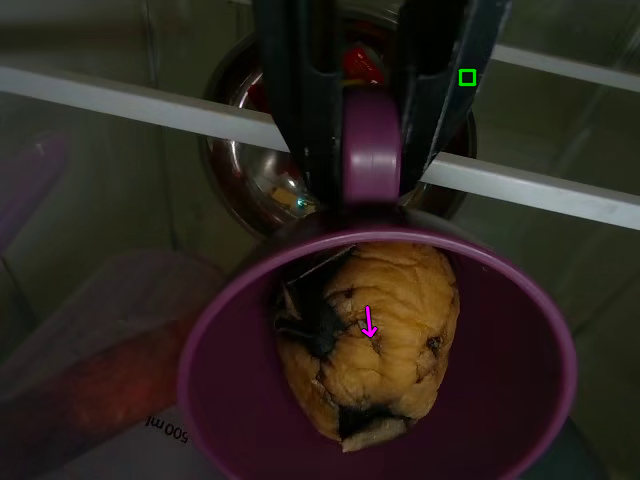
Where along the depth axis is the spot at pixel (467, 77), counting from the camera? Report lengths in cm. 6.9 centimeters
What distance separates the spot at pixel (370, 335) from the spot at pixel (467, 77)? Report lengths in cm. 6.4 centimeters
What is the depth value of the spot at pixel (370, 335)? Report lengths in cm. 10.2 centimeters
